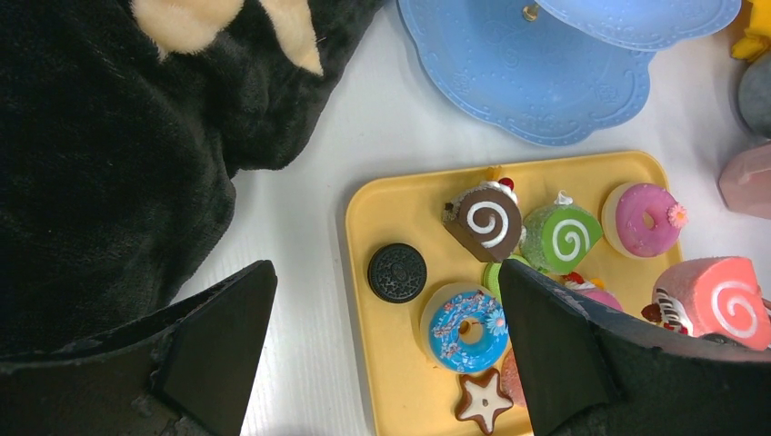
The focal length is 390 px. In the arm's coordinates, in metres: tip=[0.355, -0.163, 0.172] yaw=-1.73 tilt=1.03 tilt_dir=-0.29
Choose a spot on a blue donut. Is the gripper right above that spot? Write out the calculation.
Blue donut: at (464, 358)
Going straight down, the gripper lands at: (344, 270)
Gap right in the picture ≈ 0.085 m
Gap up in the picture ≈ -0.065 m
Picture right, in the arm's axes = (cos(yaw), sin(yaw)) = (cos(-1.73), sin(-1.73)) = (-0.159, -0.987)
Picture up, in the arm's axes = (-sin(yaw), cos(yaw)) = (0.987, -0.159)
Move = gap right · picture right + gap up · picture up = 0.085 · (-0.159, -0.987) + (-0.065) · (0.987, -0.159) = (-0.078, -0.074) m
Goal = tip + move = (0.355, -0.163) + (-0.078, -0.074) = (0.277, -0.237) m
Distance to move = √((-0.078)² + (-0.074)²) = 0.108 m
Lined up (within 0.02 m)? 0.108 ≥ 0.02, so no
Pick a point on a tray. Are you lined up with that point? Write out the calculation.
Tray: at (395, 208)
Going straight down, the gripper lands at: (344, 270)
Gap right in the picture ≈ 0.040 m
Gap up in the picture ≈ 0.049 m
Picture right, in the arm's axes = (cos(yaw), sin(yaw)) = (cos(-1.73), sin(-1.73)) = (-0.159, -0.987)
Picture up, in the arm's axes = (-sin(yaw), cos(yaw)) = (0.987, -0.159)
Move = gap right · picture right + gap up · picture up = 0.040 · (-0.159, -0.987) + 0.049 · (0.987, -0.159) = (0.042, -0.047) m
Goal = tip + move = (0.355, -0.163) + (0.042, -0.047) = (0.397, -0.210) m
Distance to move = √(0.042² + (-0.047)²) = 0.063 m
Lined up (within 0.02 m)? 0.063 ≥ 0.02, so no
